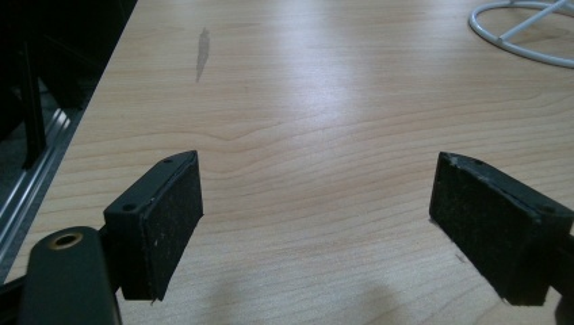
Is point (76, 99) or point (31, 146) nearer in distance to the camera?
point (31, 146)

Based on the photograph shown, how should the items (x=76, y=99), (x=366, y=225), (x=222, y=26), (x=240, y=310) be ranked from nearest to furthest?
(x=240, y=310), (x=366, y=225), (x=222, y=26), (x=76, y=99)

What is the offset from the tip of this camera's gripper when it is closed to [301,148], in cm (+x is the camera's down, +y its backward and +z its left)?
(-1.0, -5.6, 0.2)

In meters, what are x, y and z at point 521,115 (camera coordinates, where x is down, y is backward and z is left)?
(-0.031, -0.190, -0.153)

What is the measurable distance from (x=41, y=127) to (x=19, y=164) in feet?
0.559

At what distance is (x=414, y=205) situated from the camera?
0.464ft

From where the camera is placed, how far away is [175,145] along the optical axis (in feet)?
0.549

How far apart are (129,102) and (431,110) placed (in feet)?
0.656

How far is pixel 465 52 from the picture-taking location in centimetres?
24.7

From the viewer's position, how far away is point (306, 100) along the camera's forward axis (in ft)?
0.648

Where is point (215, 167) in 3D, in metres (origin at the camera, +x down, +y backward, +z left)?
(0.002, -0.157, 0.038)

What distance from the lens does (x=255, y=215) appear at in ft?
0.449

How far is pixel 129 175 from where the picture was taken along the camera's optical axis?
152 mm

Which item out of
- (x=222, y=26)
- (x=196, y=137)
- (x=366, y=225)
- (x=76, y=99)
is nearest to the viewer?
(x=366, y=225)

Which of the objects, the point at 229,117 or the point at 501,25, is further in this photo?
the point at 501,25

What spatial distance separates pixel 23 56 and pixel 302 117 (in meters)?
1.280

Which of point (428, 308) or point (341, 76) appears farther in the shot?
point (341, 76)

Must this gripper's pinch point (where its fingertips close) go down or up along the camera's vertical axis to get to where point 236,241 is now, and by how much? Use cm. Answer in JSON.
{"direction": "down", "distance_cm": 3.2}

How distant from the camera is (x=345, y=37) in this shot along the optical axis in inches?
10.32

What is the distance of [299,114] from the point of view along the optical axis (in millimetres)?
187

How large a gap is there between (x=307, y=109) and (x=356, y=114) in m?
0.031

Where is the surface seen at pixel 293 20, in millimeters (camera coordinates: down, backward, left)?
(-138, -285, -6)

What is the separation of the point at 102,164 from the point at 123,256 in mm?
112

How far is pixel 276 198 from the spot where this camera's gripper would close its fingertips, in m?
0.039

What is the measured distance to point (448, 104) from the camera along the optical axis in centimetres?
19.6

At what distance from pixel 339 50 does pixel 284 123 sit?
10.5 centimetres

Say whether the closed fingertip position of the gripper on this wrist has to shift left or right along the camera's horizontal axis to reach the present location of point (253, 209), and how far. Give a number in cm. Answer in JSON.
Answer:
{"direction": "left", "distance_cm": 2.6}
